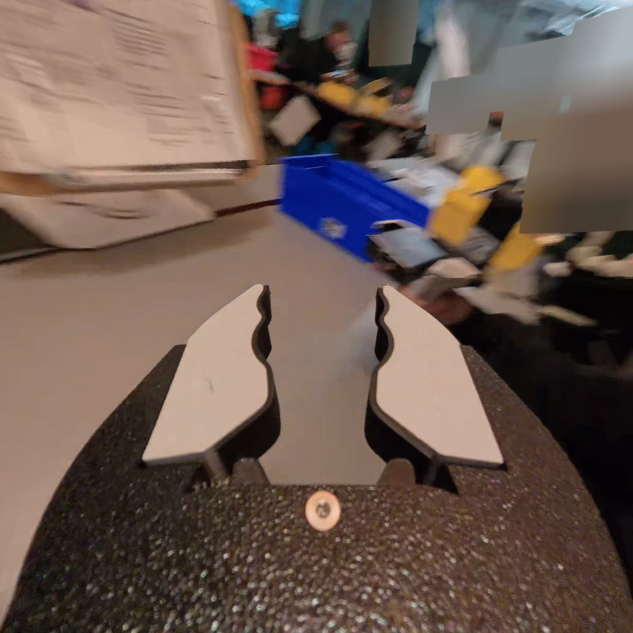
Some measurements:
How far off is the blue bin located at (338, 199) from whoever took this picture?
around 52.1 cm
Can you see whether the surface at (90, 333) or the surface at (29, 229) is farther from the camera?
the surface at (29, 229)
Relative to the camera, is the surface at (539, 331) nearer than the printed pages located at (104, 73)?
no
